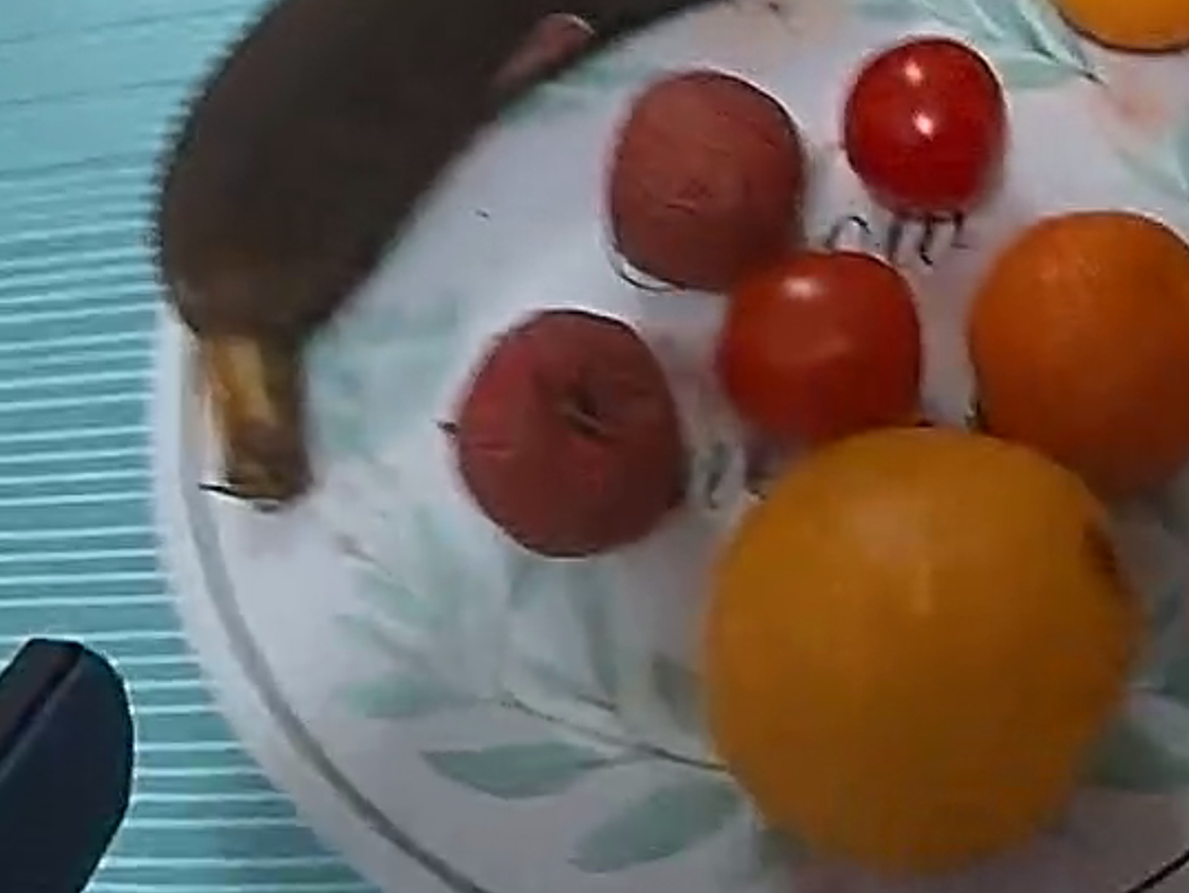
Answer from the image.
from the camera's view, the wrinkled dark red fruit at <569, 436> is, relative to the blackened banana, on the right.
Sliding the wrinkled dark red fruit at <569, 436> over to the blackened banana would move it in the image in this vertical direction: up.
